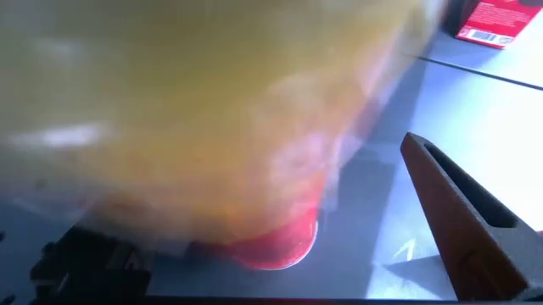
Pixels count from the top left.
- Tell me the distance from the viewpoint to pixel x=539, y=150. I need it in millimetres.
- Approx. 227 mm.
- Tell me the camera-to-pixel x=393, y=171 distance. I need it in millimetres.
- Approx. 229 mm.
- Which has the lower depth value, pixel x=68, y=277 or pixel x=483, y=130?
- Pixel x=68, y=277.
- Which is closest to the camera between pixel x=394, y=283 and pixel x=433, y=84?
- Pixel x=394, y=283.
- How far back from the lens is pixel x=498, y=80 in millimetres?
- Approx. 265 mm.
